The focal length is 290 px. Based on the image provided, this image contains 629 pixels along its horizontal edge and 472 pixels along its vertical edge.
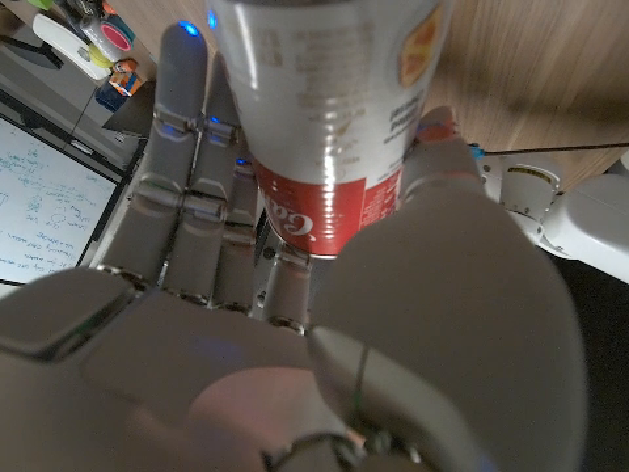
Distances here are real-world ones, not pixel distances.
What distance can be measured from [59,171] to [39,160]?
0.103 metres

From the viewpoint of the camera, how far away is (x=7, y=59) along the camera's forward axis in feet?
4.661

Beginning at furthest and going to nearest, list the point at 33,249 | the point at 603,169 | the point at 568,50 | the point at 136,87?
the point at 33,249 → the point at 136,87 → the point at 603,169 → the point at 568,50

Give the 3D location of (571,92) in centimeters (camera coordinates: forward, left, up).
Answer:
(33.6, -26.9, 13.9)

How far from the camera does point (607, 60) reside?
0.979 feet

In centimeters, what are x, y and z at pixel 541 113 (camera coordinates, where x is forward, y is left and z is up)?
(37.2, -26.5, 13.3)

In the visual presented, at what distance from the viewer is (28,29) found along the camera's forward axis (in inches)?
43.09

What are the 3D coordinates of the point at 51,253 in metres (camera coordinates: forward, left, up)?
(1.627, 1.606, -0.100)

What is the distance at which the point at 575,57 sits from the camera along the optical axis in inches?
11.97

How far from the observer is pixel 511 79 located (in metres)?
0.344

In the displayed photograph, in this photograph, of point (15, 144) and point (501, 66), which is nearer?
point (501, 66)

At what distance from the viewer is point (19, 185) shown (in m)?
1.427

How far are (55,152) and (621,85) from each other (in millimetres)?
2187

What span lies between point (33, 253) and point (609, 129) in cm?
231.3

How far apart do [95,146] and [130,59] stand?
1346 millimetres

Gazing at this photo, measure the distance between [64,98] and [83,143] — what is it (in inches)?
11.96

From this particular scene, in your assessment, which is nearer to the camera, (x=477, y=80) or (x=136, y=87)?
(x=477, y=80)

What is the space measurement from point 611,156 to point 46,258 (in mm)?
2338

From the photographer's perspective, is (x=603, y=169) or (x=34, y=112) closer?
(x=603, y=169)

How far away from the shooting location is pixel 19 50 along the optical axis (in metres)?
1.006

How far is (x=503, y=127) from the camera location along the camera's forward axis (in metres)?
0.409

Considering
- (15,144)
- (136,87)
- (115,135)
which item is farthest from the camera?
(115,135)

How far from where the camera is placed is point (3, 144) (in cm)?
134.0
